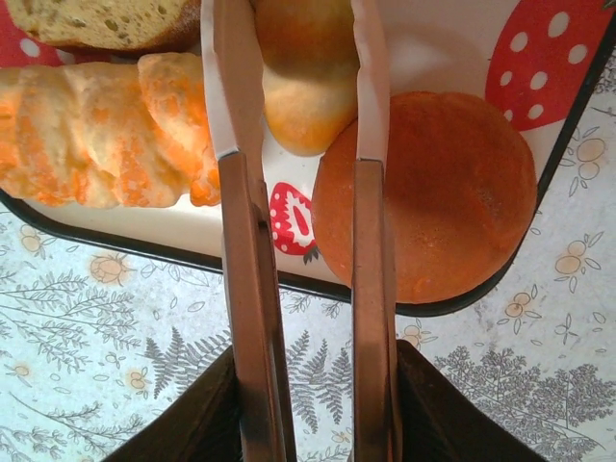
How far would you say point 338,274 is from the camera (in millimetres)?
171

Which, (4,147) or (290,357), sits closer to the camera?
(4,147)

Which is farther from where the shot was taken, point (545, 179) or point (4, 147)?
point (545, 179)

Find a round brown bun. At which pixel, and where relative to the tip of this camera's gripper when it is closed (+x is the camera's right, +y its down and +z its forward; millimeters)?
(433, 192), offset (43, -47, 39)

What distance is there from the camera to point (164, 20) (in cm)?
14.4

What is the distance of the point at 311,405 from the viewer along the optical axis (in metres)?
0.244

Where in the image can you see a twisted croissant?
[107, 125]

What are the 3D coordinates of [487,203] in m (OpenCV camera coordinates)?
(0.066, -0.011, 0.138)

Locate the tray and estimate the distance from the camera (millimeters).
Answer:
[192,231], 198 millimeters

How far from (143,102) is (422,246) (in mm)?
117

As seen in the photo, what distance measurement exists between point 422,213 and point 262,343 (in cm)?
8.4

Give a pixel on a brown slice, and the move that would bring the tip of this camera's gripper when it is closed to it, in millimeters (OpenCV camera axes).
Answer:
(95, 19), offset (-86, -116, 49)

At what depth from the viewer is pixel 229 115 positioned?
93mm

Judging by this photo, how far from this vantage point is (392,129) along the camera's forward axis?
0.138 meters

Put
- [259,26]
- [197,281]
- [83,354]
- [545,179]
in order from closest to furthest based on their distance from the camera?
[259,26], [545,179], [197,281], [83,354]

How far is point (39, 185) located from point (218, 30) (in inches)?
4.06

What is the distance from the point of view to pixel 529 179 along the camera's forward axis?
0.144m

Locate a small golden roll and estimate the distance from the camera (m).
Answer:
(303, 77), 0.133 m

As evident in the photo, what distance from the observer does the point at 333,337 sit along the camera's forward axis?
8.80 inches

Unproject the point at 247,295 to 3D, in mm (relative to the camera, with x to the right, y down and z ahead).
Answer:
(-13, 13, 81)

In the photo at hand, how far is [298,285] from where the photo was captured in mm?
195

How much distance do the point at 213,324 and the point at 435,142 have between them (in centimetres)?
16.3
